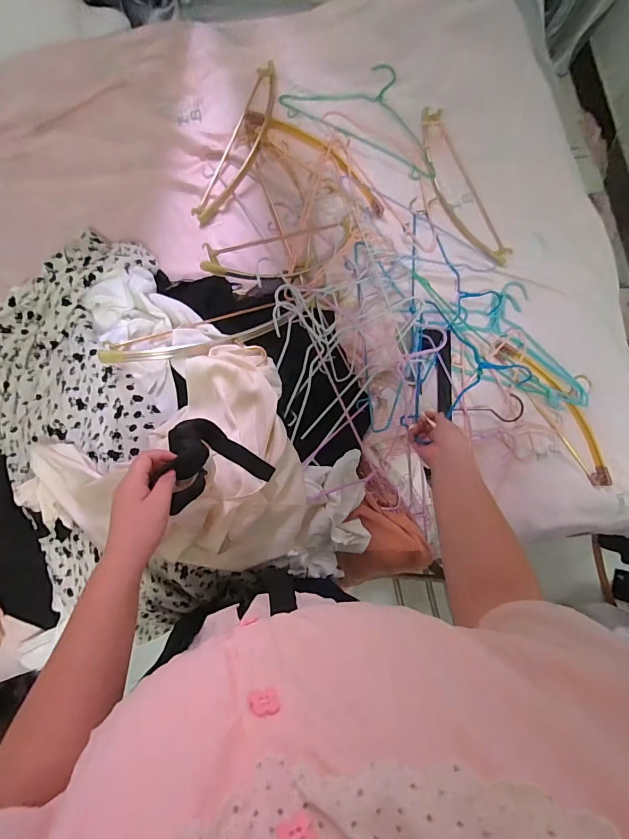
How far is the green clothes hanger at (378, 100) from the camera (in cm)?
92.1
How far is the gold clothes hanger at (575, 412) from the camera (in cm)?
87.3
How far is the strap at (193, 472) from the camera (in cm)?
51.8
